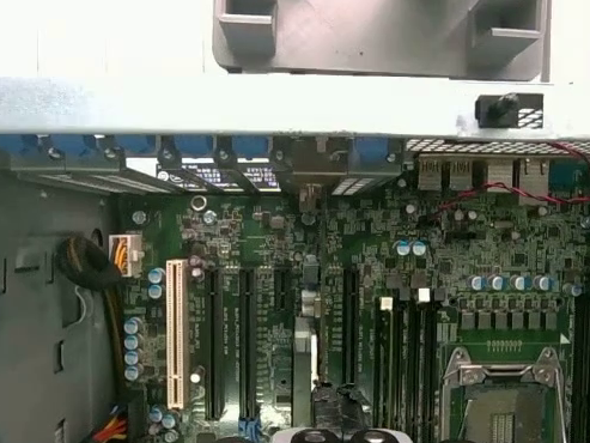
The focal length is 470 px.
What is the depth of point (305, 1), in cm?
29.1
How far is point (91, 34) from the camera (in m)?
0.296
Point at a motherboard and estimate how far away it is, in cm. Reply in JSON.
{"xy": [384, 293], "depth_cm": 28.4}
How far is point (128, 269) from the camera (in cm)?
25.7
